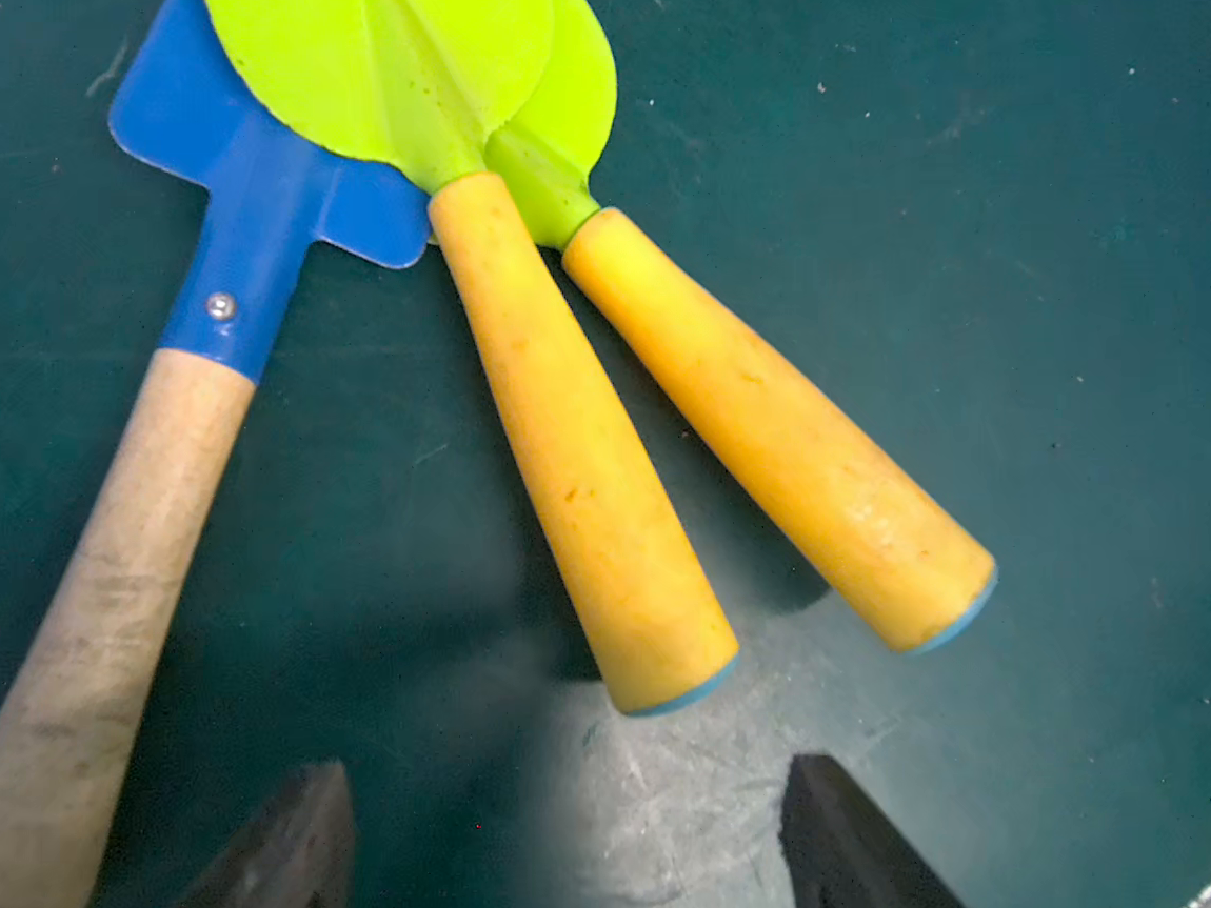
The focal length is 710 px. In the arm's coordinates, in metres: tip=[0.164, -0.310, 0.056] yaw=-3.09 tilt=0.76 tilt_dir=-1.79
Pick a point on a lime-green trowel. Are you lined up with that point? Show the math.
Lime-green trowel: pixel (894, 556)
Going straight down, the gripper lands at: (516, 696)
Error right in the picture: about 0.063 m
Error up in the picture: about 0.024 m
Picture right, in the arm's axes = (cos(yaw), sin(yaw)) = (cos(-3.09), sin(-3.09)) = (-0.999, -0.052)
Picture up, in the arm's axes = (-sin(yaw), cos(yaw)) = (0.052, -0.999)
Move = error right * picture right + error up * picture up = 0.063 * (-0.999, -0.052) + 0.024 * (0.052, -0.999) = (-0.062, -0.027) m
Target = tip + move = (0.164, -0.310) + (-0.062, -0.027) = (0.102, -0.337) m
Distance to move = sqrt((-0.062)^2 + (-0.027)^2) = 0.068 m
Lined up (within 0.02 m)? 0.068 >= 0.02, so no
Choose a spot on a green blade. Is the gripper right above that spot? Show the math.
Green blade: pixel (543, 152)
Going straight down, the gripper lands at: (516, 696)
Error right in the picture: about 0.003 m
Error up in the picture: about 0.104 m
Picture right, in the arm's axes = (cos(yaw), sin(yaw)) = (cos(-3.09), sin(-3.09)) = (-0.999, -0.052)
Picture up, in the arm's axes = (-sin(yaw), cos(yaw)) = (0.052, -0.999)
Move = error right * picture right + error up * picture up = 0.003 * (-0.999, -0.052) + 0.104 * (0.052, -0.999) = (0.002, -0.104) m
Target = tip + move = (0.164, -0.310) + (0.002, -0.104) = (0.166, -0.414) m
Distance to move = sqrt(0.002^2 + (-0.104)^2) = 0.104 m
Lined up (within 0.02 m)? 0.104 >= 0.02, so no
